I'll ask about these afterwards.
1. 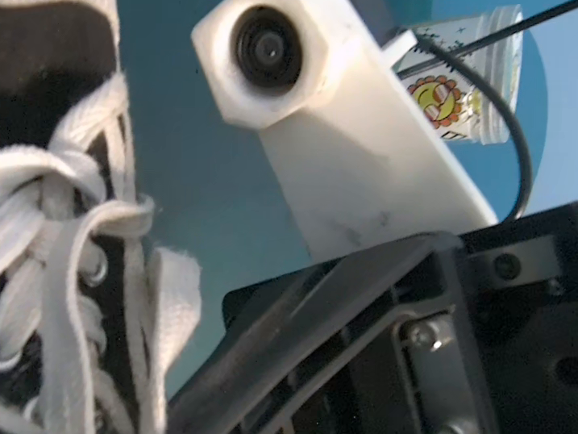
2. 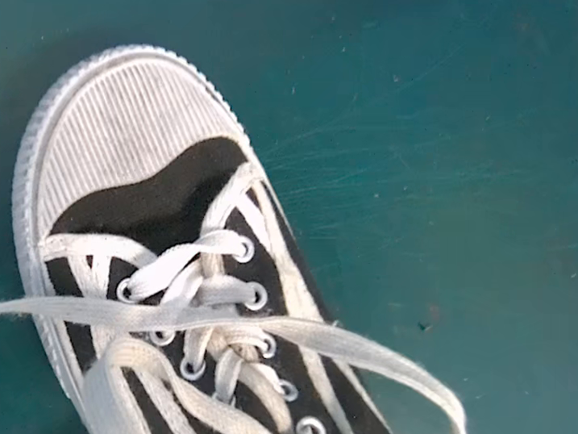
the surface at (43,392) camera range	179 mm
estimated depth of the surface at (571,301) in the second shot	273 mm
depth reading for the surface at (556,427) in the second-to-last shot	134 mm
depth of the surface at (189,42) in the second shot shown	230 mm
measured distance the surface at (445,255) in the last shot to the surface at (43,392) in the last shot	175 mm
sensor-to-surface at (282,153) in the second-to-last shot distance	151 mm
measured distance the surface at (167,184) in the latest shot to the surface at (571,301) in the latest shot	190 mm
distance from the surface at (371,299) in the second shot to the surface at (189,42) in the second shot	125 mm
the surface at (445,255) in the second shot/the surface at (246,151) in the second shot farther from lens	the surface at (445,255) in the second shot
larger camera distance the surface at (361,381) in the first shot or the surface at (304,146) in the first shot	the surface at (304,146) in the first shot
